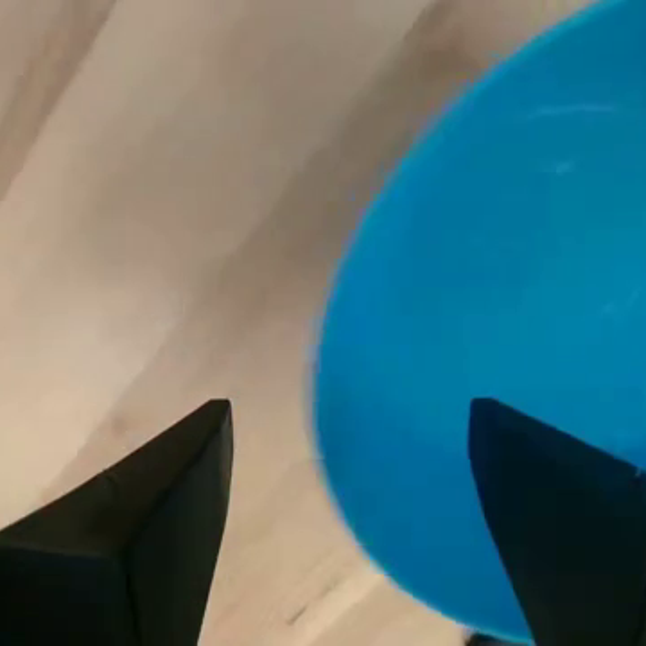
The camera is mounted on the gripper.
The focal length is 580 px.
the blue bowl at x=607, y=270 in-plane end effector correction: 0.057 m to the right, 0.024 m up.
axial distance tip to the blue bowl at x=607, y=270: 0.028 m.
